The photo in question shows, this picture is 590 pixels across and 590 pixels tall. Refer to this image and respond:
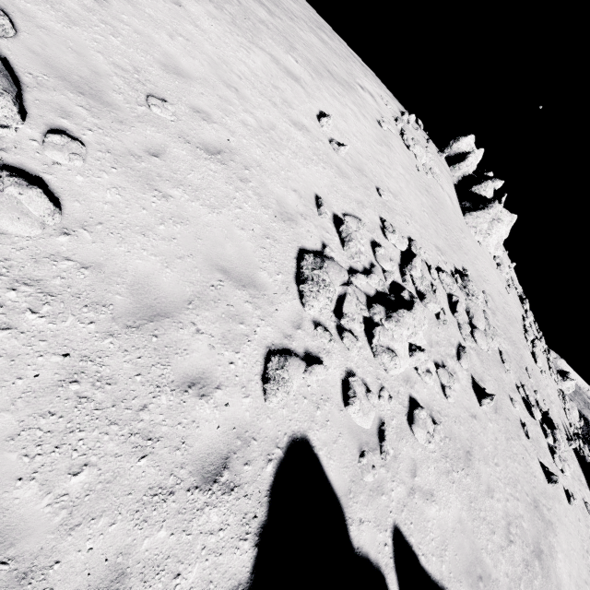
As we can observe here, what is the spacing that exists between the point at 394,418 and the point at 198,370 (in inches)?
188

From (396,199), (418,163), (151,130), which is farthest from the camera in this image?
(418,163)

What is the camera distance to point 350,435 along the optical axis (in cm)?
561

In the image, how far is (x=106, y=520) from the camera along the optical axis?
2914 millimetres

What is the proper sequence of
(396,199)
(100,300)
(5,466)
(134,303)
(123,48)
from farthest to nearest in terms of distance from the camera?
1. (396,199)
2. (123,48)
3. (134,303)
4. (100,300)
5. (5,466)

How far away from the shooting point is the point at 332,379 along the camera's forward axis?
19.4ft

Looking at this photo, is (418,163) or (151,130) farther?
(418,163)

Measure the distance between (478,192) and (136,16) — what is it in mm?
25414

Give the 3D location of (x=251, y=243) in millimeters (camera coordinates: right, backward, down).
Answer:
(-894, -6020, -1044)

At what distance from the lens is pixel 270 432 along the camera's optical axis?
14.8 ft

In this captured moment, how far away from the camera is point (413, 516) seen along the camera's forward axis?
19.2 feet

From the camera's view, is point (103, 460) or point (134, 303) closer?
point (103, 460)

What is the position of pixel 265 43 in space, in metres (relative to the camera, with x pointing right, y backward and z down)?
(-1.07, -10.82, -9.21)

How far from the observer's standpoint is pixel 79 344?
339 cm

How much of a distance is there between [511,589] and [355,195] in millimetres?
11490

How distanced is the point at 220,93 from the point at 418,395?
946 cm

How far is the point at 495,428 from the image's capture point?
415 inches

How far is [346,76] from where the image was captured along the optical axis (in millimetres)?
15531

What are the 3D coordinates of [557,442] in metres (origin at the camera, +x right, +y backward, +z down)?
(13.52, -15.20, 7.63)

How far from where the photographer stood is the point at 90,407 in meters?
3.21

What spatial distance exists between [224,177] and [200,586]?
21.5ft

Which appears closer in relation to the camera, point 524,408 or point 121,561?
point 121,561

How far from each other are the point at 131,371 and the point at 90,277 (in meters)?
1.34
